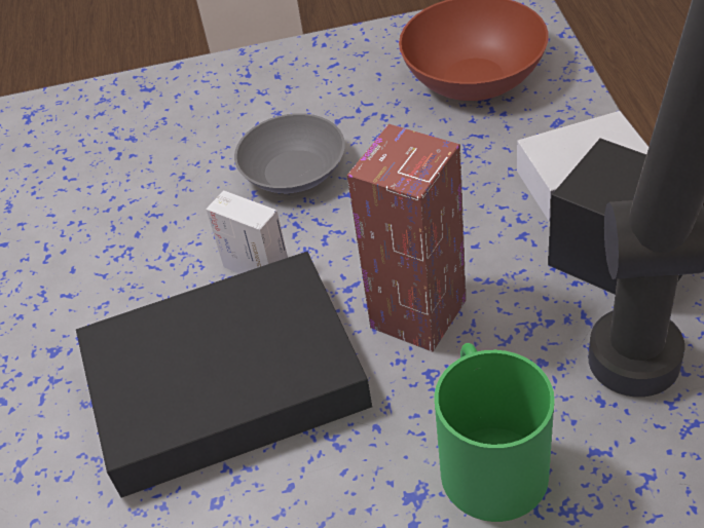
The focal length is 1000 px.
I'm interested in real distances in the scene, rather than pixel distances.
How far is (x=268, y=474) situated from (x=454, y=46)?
61.7cm

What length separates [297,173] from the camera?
113.0cm

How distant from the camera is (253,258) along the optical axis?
1.002m

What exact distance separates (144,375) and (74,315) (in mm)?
162

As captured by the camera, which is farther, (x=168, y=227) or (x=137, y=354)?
(x=168, y=227)

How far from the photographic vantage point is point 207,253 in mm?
1066

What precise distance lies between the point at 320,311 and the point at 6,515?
333 millimetres

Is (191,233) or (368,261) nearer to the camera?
(368,261)

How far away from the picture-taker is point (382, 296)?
92.2 cm

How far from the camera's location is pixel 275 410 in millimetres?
865

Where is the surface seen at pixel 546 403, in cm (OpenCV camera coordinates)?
(15.3, 11.0, 78.9)

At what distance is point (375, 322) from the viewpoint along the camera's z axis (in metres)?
0.959

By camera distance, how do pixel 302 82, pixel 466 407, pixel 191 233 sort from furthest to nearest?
1. pixel 302 82
2. pixel 191 233
3. pixel 466 407

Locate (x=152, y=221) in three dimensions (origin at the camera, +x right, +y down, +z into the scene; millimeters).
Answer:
(-222, -47, 1109)

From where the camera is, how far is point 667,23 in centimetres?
268.5

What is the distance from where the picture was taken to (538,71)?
1212 millimetres

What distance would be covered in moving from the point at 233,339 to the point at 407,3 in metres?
2.141
